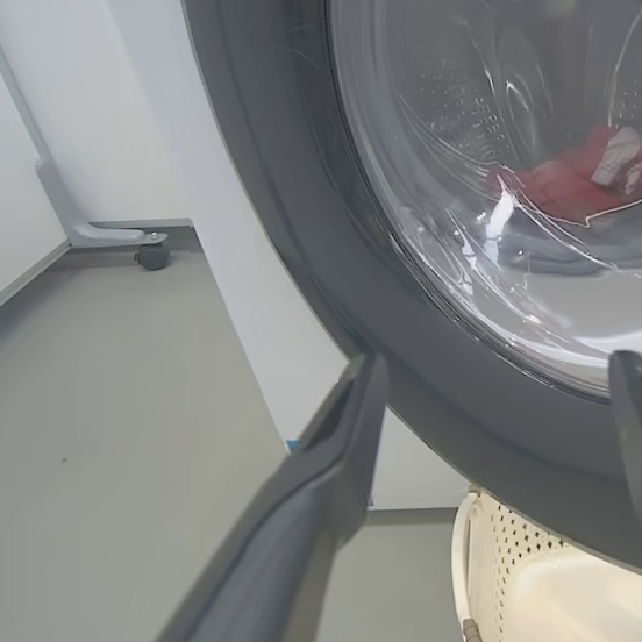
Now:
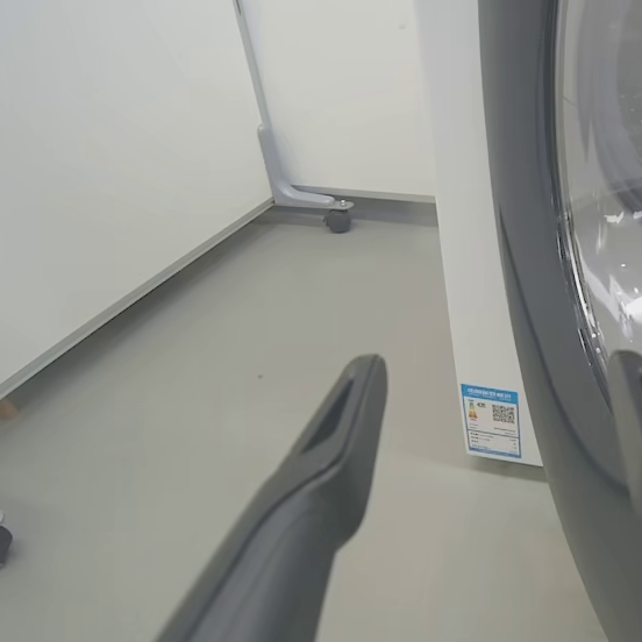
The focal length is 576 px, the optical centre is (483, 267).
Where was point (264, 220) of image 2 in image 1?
[62, 266]
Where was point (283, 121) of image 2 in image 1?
[66, 152]
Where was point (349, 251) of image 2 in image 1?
[167, 290]
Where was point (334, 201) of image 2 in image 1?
[143, 235]
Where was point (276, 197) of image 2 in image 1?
[72, 238]
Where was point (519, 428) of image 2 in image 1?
hidden
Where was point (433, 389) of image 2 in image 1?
[266, 440]
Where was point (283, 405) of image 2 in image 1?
[86, 496]
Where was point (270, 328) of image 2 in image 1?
[72, 401]
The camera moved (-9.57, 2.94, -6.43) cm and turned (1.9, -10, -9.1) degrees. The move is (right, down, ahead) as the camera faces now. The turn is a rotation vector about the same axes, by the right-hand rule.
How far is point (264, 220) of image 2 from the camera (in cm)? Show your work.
Match in image 1: (62, 266)
Lens distortion: small
Corrected for the turn = (62, 266) rotated by (-1.9, 10, 9.1) degrees = (203, 232)
Disparity in x = 203 - 264 = -61 px
Pixels from centre = 203 - 483 = -280 px
Depth = (focal length · move right - pixels from centre · move ahead) / disparity = (576 · (-9.57) - (-280) · (-6.43)) / (-61) = (-5512.32 - 1800.4) / (-61) = -7312.72 / (-61) = 119.9 cm
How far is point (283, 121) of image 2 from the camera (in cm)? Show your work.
Match in image 1: (66, 152)
Lens distortion: too large to triangulate
Depth by eye ≈ 111.3 cm
